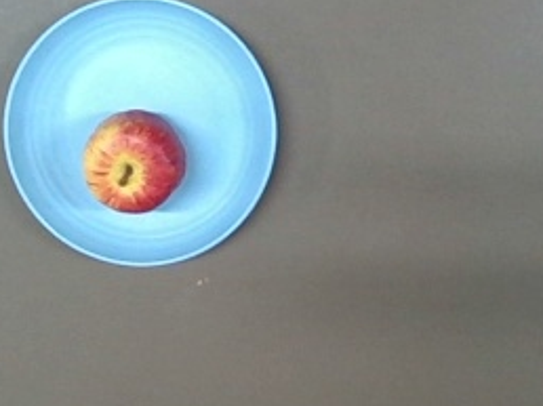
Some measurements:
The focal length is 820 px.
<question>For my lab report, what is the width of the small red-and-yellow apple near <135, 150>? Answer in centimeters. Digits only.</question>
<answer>6.8</answer>
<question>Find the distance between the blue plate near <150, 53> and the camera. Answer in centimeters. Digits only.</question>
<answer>60.8</answer>
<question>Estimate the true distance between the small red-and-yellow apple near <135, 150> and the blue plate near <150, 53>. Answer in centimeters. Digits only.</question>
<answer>8.7</answer>
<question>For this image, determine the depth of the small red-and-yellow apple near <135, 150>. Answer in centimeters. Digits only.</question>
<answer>56.1</answer>
